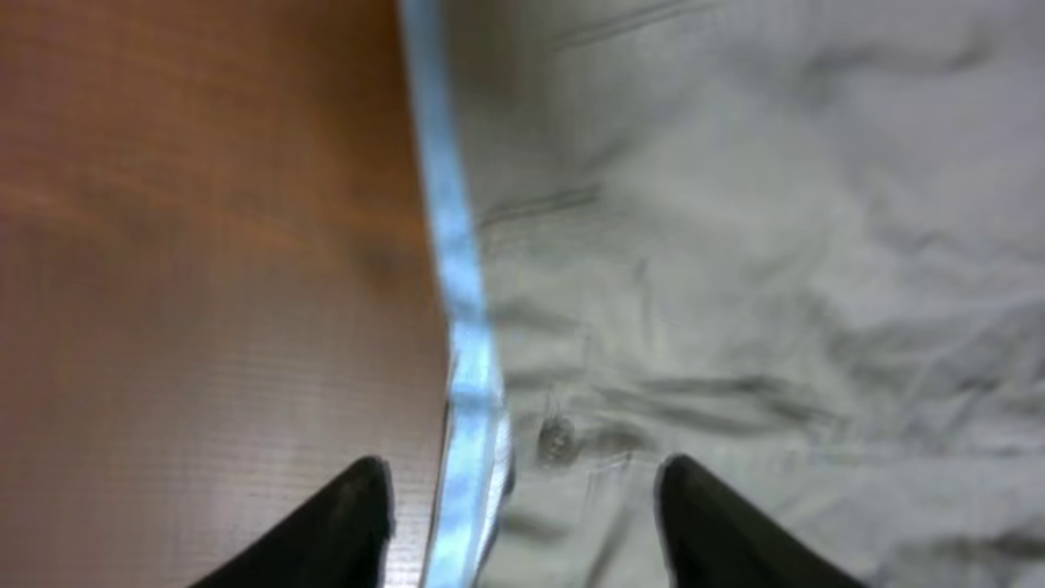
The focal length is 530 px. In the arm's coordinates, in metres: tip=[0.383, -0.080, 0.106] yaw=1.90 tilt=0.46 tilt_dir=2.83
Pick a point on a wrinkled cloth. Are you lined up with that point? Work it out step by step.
Wrinkled cloth: pixel (756, 162)
Where the gripper would land: (439, 355)
Offset right in the image ~ 0.140 m
Offset up in the image ~ 0.081 m
Image right, in the arm's axes = (cos(yaw), sin(yaw)) = (cos(1.90), sin(1.90)) = (-0.323, 0.946)
Image up, in the arm's axes = (-sin(yaw), cos(yaw)) = (-0.946, -0.323)
Move = offset right * image right + offset up * image up = 0.140 * (-0.323, 0.946) + 0.081 * (-0.946, -0.323) = (-0.122, 0.106) m
Target = tip + move = (0.383, -0.080) + (-0.122, 0.106) = (0.261, 0.026) m
Distance to move = sqrt((-0.122)**2 + 0.106**2) = 0.162 m
Lined up (within 0.02 m)? 0.162 >= 0.02, so no
